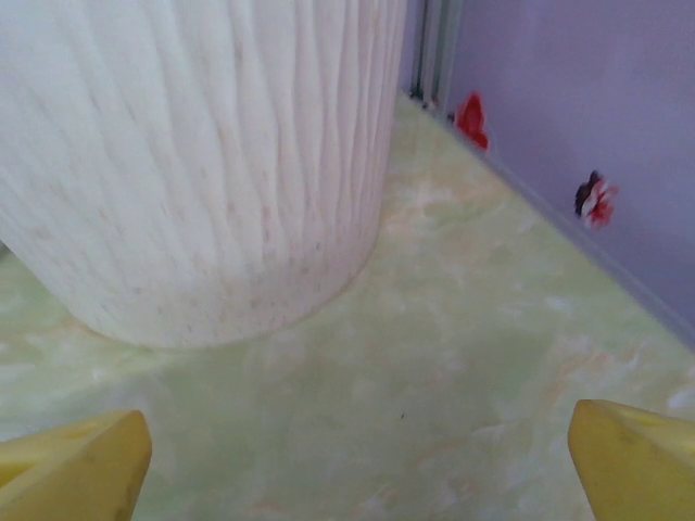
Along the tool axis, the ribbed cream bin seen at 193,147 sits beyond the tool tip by 6.6 cm.
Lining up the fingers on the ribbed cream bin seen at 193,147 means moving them 5.1 cm to the left and 4.9 cm up.
